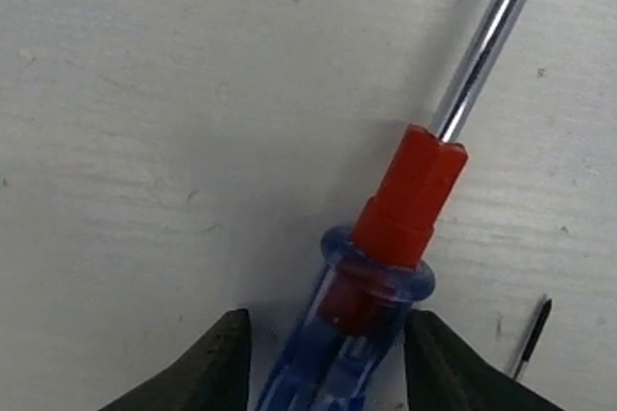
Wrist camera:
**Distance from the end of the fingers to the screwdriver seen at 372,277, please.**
Approx. 19mm.

